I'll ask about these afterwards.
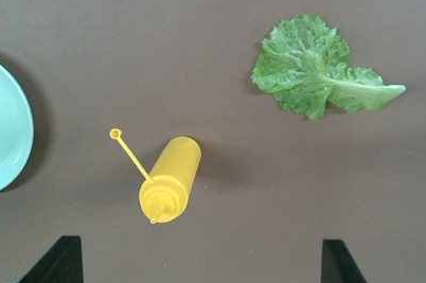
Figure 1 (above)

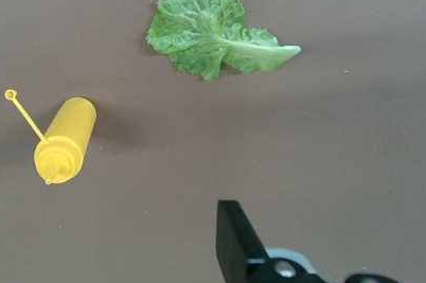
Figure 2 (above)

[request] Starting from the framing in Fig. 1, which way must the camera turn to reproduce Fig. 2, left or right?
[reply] right
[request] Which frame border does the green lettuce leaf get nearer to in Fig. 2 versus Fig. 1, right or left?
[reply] left
